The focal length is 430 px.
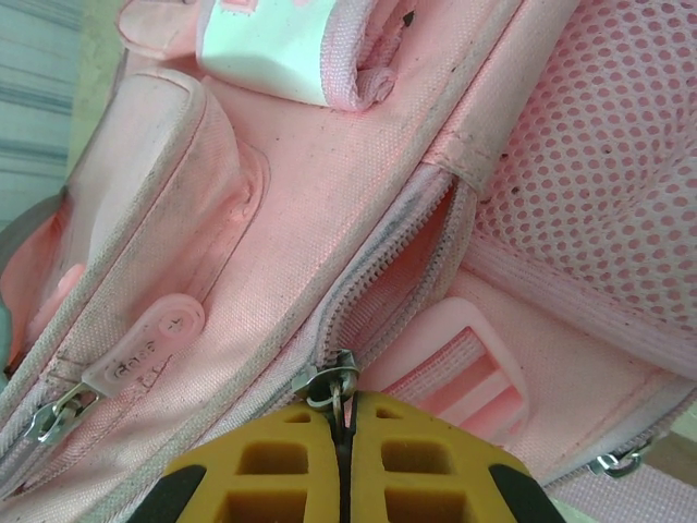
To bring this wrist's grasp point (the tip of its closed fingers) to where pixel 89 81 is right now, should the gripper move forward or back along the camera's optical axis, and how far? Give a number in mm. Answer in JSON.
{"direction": "forward", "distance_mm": 430}

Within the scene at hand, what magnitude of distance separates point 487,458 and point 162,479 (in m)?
0.048

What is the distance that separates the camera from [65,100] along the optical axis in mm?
602

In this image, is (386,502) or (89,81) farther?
(89,81)

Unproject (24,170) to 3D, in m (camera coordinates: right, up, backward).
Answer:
(-0.464, 0.128, -0.598)

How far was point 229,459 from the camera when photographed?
0.211 ft

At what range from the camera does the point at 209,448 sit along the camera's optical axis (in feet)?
0.222

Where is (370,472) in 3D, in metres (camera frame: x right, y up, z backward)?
(0.003, -0.031, -0.061)

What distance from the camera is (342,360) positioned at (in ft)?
0.282

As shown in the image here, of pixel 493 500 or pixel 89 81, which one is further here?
pixel 89 81

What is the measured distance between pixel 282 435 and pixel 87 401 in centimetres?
8.3

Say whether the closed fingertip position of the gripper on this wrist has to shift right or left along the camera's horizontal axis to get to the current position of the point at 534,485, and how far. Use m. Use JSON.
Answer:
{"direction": "right", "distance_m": 0.024}

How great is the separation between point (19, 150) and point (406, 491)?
73.2 centimetres

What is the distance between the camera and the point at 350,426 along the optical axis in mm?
75

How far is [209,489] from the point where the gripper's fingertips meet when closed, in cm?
4.2

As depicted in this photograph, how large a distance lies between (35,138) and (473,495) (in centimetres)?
74.0

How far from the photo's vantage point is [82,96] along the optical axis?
21.48 inches

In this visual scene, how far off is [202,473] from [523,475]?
0.046m

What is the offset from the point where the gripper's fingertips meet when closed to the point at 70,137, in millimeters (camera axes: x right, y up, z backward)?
(-393, 207, -495)

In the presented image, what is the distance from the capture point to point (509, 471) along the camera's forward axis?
61 millimetres

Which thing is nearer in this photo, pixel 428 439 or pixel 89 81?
pixel 428 439

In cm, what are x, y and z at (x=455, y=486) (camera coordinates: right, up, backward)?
(1.5, -3.1, -5.8)

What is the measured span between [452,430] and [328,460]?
2.3cm

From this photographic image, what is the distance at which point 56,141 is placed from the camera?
613mm

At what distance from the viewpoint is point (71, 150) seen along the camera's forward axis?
59.1 cm
